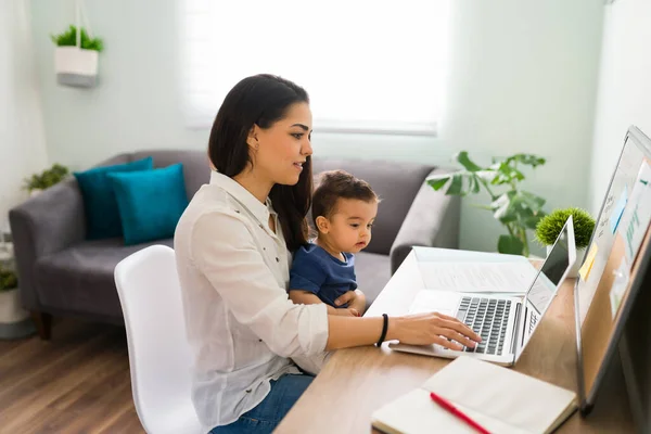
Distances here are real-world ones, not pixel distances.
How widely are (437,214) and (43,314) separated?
1.90 metres

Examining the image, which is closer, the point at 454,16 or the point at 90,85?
the point at 454,16

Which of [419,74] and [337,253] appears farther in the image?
[419,74]

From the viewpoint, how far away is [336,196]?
1.49m

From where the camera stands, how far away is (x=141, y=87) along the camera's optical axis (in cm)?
361

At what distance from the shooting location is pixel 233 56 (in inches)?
132

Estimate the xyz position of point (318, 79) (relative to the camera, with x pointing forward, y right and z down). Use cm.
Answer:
(324, -4, -72)

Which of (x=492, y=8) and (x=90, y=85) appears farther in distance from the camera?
(x=90, y=85)

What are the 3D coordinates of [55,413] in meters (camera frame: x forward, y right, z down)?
(2.33, -1.01, 0.74)

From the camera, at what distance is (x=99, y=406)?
2383 mm

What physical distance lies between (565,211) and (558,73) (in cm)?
150

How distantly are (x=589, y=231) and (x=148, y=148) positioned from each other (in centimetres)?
281

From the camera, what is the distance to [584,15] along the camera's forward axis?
2.72 m

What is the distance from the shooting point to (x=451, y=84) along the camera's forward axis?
302 cm

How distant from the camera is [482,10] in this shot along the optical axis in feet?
9.50

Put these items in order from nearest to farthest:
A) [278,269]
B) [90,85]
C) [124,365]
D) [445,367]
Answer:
[445,367] → [278,269] → [124,365] → [90,85]

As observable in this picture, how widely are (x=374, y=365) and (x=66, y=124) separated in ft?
10.9

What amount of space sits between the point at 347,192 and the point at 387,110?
176 cm

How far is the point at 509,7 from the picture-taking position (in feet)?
9.34

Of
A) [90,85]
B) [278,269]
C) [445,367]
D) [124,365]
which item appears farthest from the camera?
[90,85]

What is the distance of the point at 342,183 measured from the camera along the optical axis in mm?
1501

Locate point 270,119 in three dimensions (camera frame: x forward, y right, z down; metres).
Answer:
(1.30, -0.12, -0.20)

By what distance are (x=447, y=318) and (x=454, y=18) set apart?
7.10 feet
